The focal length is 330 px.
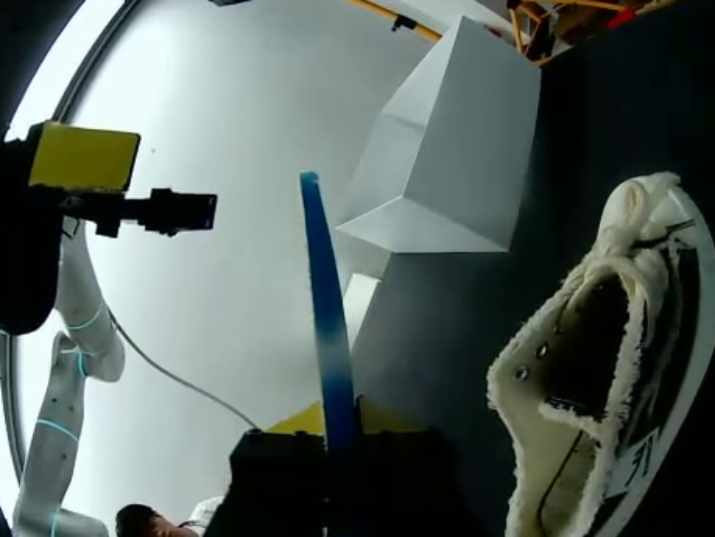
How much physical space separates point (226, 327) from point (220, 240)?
1.335ft

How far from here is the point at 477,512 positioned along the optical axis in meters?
0.220

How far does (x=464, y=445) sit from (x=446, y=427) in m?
0.043

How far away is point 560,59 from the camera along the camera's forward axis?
31.5cm

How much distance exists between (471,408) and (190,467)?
5.786 feet

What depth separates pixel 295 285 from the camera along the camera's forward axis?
1501 millimetres

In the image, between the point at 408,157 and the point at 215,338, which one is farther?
the point at 215,338

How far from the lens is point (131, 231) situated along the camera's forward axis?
1.306 metres

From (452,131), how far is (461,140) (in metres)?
0.014

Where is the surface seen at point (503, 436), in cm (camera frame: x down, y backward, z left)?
(14.7, -24.3, -13.2)

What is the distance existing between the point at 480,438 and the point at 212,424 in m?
1.561

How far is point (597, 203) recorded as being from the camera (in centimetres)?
23.1

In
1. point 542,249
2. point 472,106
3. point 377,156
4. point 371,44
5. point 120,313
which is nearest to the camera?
point 542,249

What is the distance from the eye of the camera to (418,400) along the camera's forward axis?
40.1 cm

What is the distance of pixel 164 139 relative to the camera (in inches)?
51.69

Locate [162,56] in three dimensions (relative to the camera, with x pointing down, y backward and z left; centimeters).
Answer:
(-116.4, -126.4, 103.0)

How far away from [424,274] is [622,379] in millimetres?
432

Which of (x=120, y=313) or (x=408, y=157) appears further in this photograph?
(x=120, y=313)

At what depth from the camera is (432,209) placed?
0.315m

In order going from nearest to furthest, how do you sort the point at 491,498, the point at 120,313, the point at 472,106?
1. the point at 491,498
2. the point at 472,106
3. the point at 120,313

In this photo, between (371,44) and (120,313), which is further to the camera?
(371,44)

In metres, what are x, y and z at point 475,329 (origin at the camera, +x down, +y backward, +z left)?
(0.067, -0.348, -0.133)

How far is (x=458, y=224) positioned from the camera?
32.5cm
